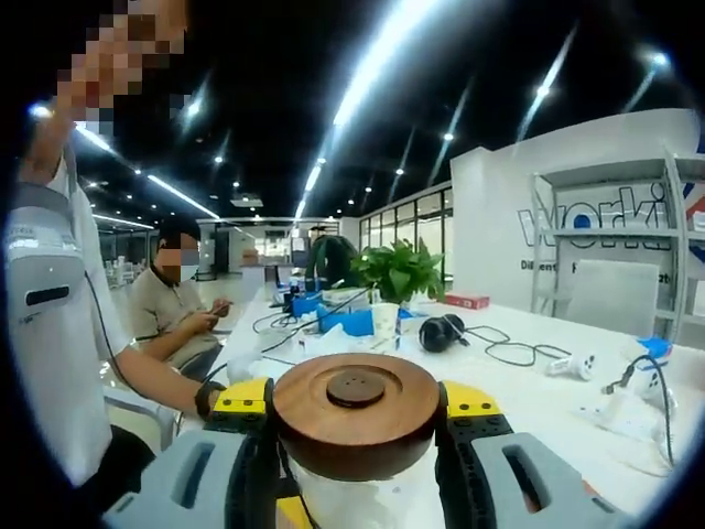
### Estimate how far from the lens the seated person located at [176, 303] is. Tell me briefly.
0.75 metres.

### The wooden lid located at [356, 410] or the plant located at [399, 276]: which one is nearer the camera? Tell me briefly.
Going with the wooden lid.

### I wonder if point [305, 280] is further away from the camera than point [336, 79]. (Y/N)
N

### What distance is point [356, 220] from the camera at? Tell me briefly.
Close to 6.15 metres.

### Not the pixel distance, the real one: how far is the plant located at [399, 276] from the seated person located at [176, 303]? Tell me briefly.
Approximately 0.91 metres.

